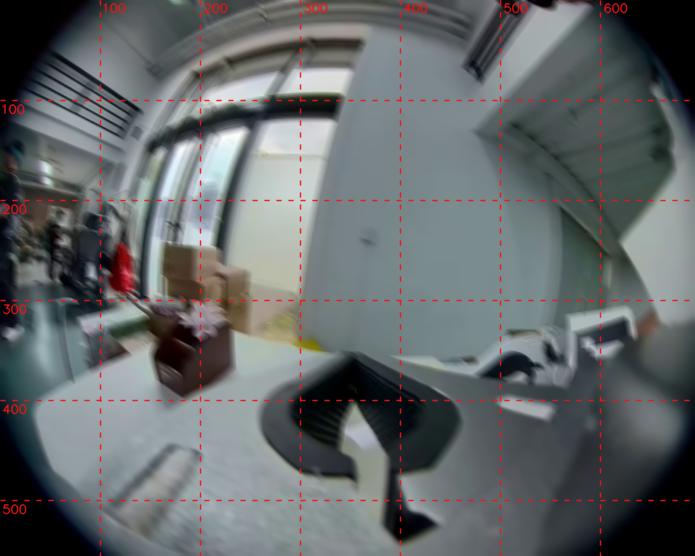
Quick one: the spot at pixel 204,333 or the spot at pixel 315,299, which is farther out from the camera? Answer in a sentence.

Checking the spot at pixel 315,299 against the spot at pixel 204,333, the farther from the camera turns out to be the spot at pixel 315,299.

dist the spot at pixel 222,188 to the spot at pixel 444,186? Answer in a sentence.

Taking depth into account, the spot at pixel 222,188 and the spot at pixel 444,186 are 1991 mm apart.

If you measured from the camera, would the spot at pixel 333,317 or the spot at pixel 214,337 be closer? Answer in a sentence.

Comparing how far the spot at pixel 333,317 and the spot at pixel 214,337 are from the camera, the nearer is the spot at pixel 214,337.

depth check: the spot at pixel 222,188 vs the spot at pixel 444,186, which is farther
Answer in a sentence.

Of the spot at pixel 222,188 and the spot at pixel 444,186, the one sitting further away is the spot at pixel 222,188.

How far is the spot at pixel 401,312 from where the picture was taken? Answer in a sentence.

The estimated depth of the spot at pixel 401,312 from the camera is 1017 mm.

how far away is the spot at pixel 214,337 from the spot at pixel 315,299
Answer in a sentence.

Measured point to point, the spot at pixel 315,299 and the spot at pixel 214,337 are 762 mm apart.

